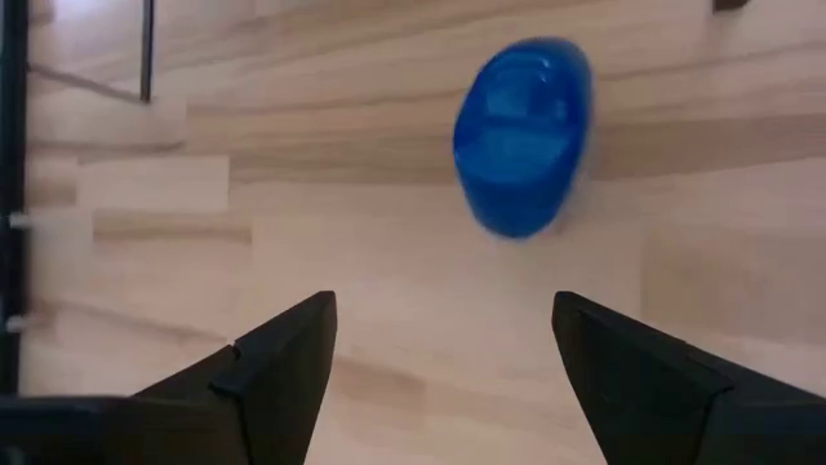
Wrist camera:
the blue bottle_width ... 0.042 m
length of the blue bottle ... 0.065 m
